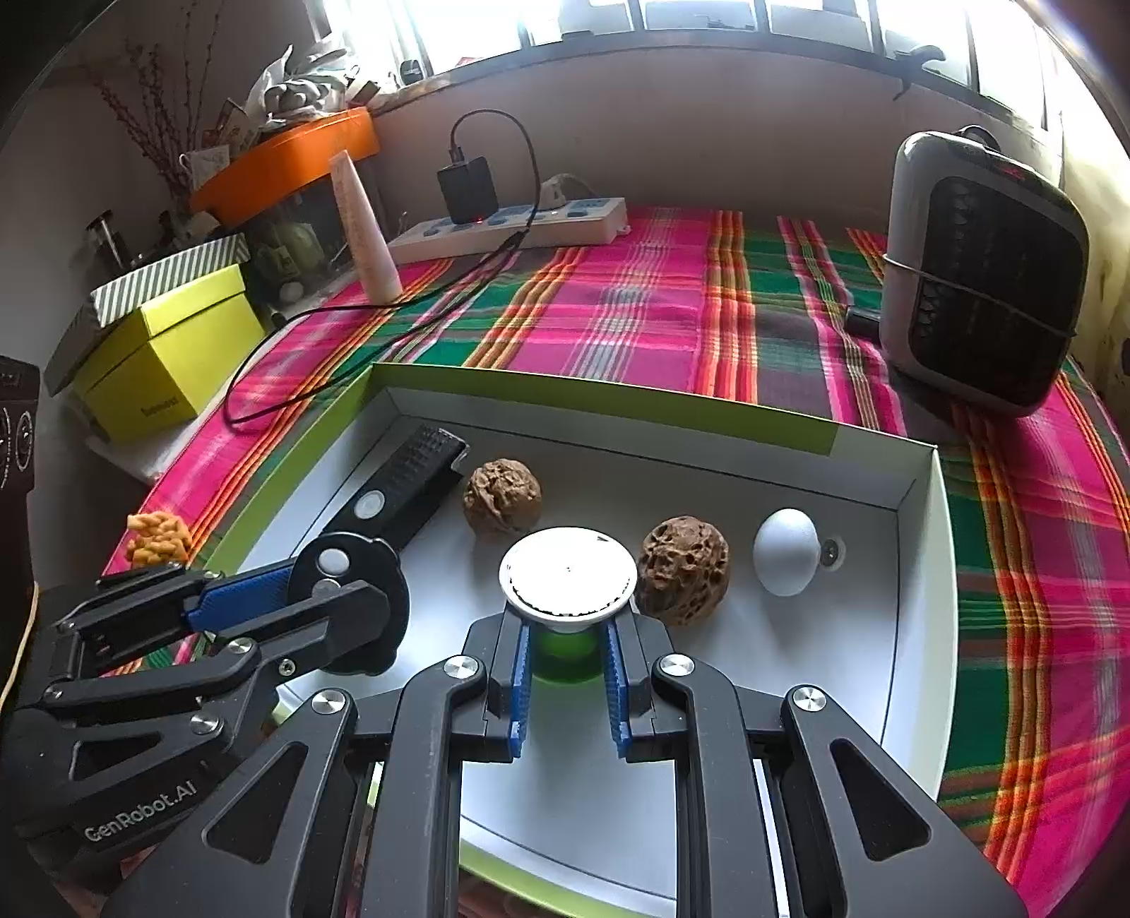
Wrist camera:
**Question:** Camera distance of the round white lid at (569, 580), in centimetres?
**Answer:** 10.2 cm

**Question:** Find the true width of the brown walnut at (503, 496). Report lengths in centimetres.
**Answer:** 2.7 cm

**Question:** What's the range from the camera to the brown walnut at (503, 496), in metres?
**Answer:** 0.139 m

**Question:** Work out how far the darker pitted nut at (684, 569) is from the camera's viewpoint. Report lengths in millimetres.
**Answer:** 107 mm

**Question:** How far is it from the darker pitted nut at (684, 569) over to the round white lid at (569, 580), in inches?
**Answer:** 1.2 in

